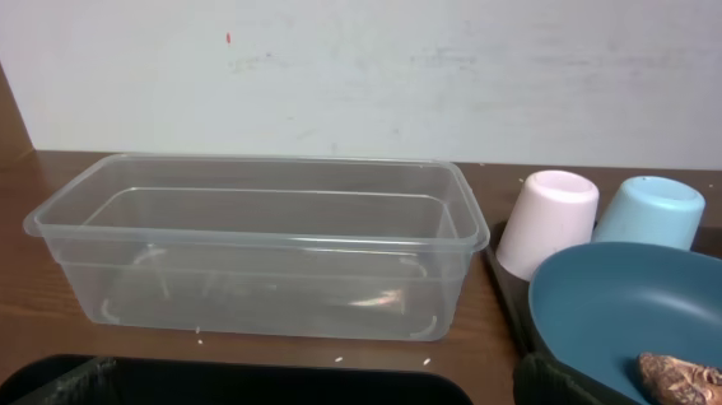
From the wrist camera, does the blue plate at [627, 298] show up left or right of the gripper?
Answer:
Right.
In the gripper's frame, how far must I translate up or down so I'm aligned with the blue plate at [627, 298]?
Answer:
Down 0.120 m.
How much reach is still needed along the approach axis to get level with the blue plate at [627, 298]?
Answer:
0.199 m.
